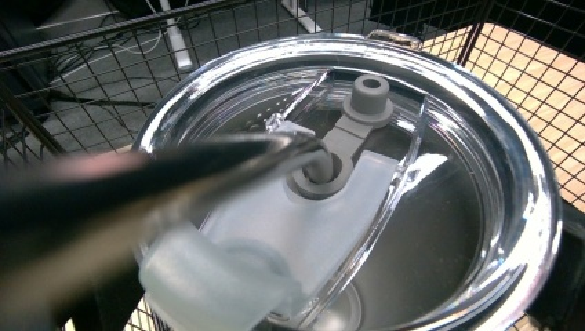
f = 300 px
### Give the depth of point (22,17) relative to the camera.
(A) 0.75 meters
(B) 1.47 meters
(B)

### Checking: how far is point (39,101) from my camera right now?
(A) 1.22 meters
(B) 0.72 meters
(A)

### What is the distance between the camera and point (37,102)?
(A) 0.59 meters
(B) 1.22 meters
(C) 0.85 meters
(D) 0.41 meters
(B)

